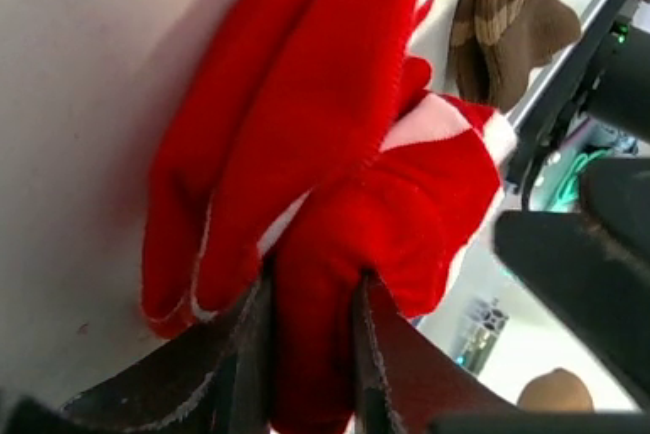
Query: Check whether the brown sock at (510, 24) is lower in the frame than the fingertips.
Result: No
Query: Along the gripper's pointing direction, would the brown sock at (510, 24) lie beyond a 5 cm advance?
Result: Yes
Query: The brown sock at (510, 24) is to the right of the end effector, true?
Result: Yes
